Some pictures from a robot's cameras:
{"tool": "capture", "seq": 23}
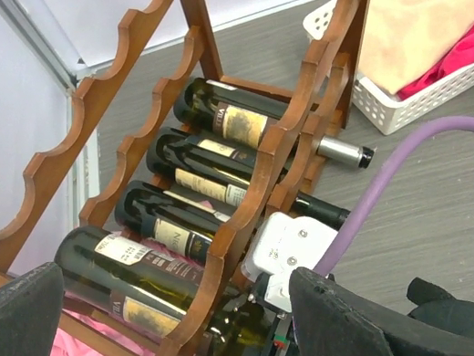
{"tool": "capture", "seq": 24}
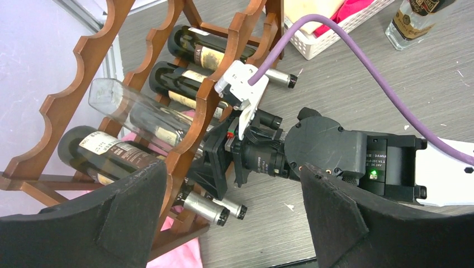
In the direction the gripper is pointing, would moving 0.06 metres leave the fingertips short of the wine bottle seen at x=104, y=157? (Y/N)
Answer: Y.
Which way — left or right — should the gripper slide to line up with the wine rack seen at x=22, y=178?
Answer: Left.
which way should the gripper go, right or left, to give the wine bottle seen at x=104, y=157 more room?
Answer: Right.
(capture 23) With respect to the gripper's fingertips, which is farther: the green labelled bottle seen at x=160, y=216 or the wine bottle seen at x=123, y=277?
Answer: The green labelled bottle.
